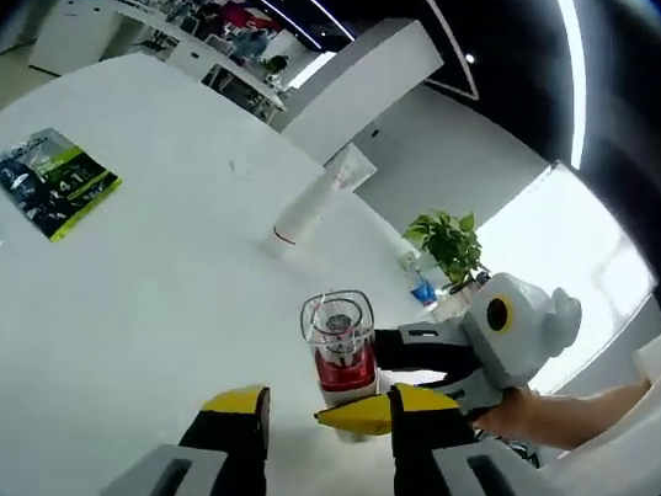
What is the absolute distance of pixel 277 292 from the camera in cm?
32.0

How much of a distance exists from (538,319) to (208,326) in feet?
0.857

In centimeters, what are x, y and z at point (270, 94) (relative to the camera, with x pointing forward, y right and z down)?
(220.5, -58.2, -153.2)

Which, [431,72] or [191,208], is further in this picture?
[431,72]

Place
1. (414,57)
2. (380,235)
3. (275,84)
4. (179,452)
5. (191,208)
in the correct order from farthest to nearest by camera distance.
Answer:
(275,84)
(414,57)
(380,235)
(191,208)
(179,452)

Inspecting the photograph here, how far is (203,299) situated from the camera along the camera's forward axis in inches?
8.81

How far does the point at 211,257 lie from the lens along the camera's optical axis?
0.879 feet

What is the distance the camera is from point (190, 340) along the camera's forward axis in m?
0.183

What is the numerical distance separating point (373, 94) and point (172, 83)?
248.1 centimetres

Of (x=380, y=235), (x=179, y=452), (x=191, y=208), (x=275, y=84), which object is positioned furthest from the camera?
(x=275, y=84)

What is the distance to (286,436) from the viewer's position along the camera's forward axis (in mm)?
181

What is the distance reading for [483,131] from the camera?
2526 millimetres

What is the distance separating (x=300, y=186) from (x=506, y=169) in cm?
261.6

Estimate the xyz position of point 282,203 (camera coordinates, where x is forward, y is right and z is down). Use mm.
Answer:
(523, -98, -91)

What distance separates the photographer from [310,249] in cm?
48.0

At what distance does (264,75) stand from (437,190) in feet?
9.053

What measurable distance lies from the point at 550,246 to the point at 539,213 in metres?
0.356

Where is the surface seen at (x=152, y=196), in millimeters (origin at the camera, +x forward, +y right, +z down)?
(249, -208, -65)

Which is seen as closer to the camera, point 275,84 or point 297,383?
point 297,383

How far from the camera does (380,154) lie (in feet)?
10.904

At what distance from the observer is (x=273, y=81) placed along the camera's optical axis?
4123 mm

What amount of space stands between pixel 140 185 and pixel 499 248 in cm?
264.4
